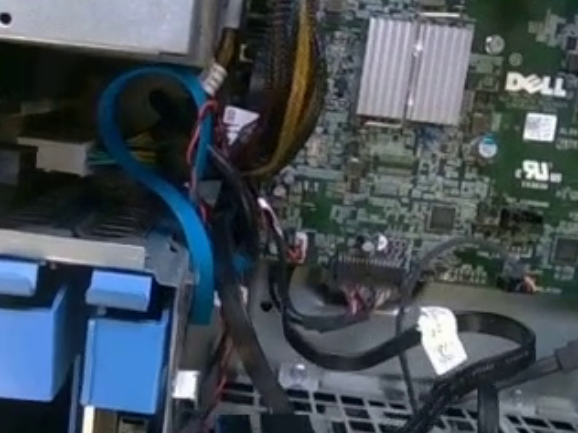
<question>Say how far pixel (x=461, y=211) is from pixel (x=412, y=408). (in cm) A rough figure will do. Spell it out.</question>
<answer>Nine centimetres.</answer>
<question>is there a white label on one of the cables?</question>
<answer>Yes, on a black one.</answer>
<question>Tell me the distance between pixel (x=222, y=53) and the point at (x=63, y=322). (in cm) A rough figure will do. Spell it out.</question>
<answer>Fifteen centimetres.</answer>
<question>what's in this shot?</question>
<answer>It's the inside of an opened computer chassis, with a green circuit board, a finned silver heatsink, bundled cables and some blue plastic parts at the lower left.</answer>
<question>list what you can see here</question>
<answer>circuit board, heatsink, black cables, blue flat cable, blue plastic parts, metal casing, white labels</answer>
<question>When you look at this picture and think about how far things are from the camera, which would you say is nearer, pixel (x=66, y=364) or pixel (x=461, y=211)?</question>
<answer>Pixel (x=66, y=364).</answer>
